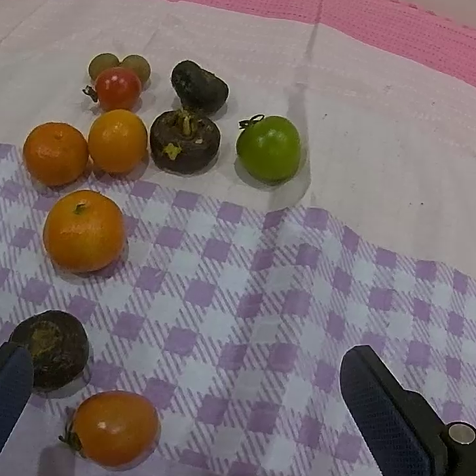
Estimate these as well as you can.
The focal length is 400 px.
If a visual-servo error is the red tomato at (116, 88)'s pixel position minus the green fruit at (268, 141)'s, does the x part of that error point right or left? Return JSON.
Answer:
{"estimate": "left"}
Seen from the camera, does reaching the red tomato at (116, 88) from its right put the hand between the green fruit at (268, 141) and the red tomato at (116, 88)? Return JSON.
Answer:
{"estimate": "yes"}
